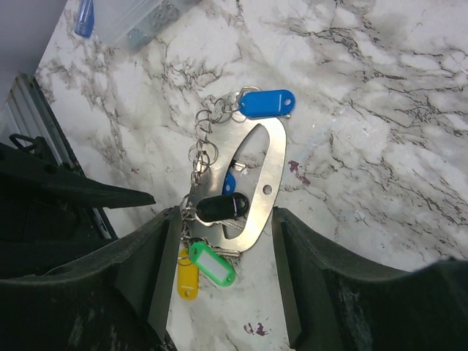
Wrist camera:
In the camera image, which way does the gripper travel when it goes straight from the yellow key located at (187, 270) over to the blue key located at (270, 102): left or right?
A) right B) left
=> A)
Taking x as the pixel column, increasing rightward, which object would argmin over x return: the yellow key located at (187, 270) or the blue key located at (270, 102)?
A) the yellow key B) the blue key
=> A)
